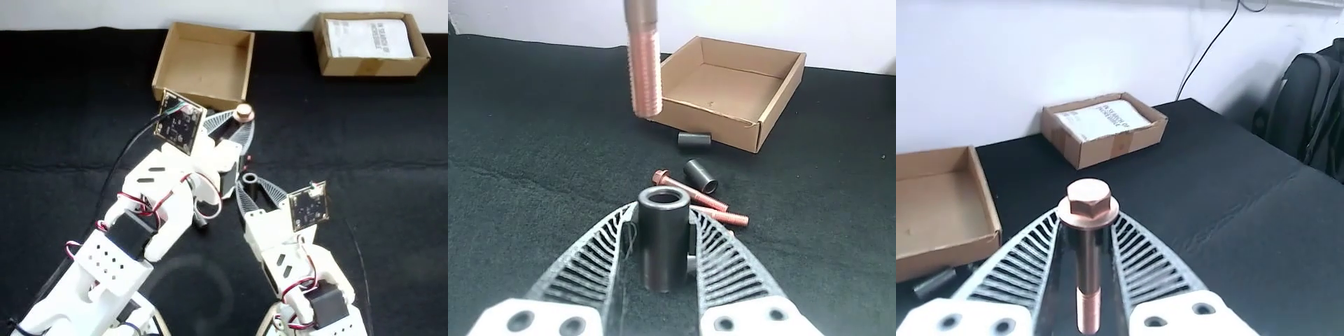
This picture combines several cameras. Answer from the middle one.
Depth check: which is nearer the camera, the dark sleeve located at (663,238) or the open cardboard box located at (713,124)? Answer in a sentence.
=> Looking at the dark sleeve located at (663,238) and the open cardboard box located at (713,124), what sits nearer the lens is the dark sleeve.
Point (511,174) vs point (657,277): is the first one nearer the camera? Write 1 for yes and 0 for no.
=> 0
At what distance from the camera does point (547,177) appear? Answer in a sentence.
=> The camera sees point (547,177) at a depth of 34.2 centimeters.
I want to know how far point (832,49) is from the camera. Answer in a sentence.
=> Relative to the camera, point (832,49) sits at a depth of 43.0 centimeters.
